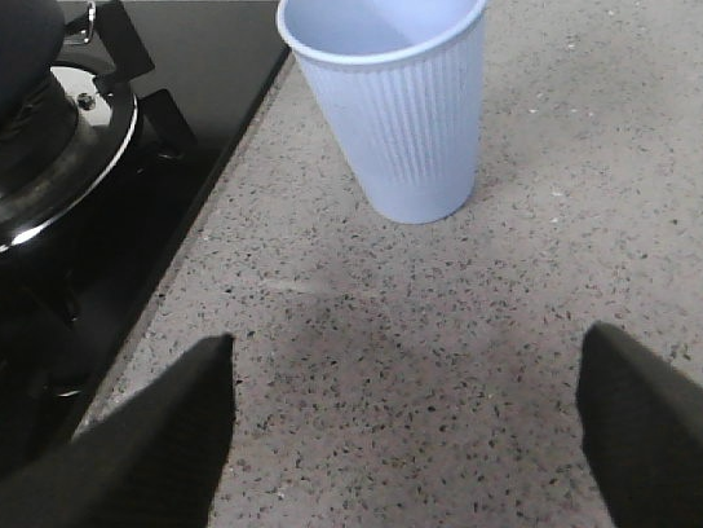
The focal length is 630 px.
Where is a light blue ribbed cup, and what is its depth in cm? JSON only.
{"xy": [383, 23], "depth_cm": 27.8}
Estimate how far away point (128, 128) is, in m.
0.372
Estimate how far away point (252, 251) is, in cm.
31.0
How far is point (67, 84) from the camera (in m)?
0.408
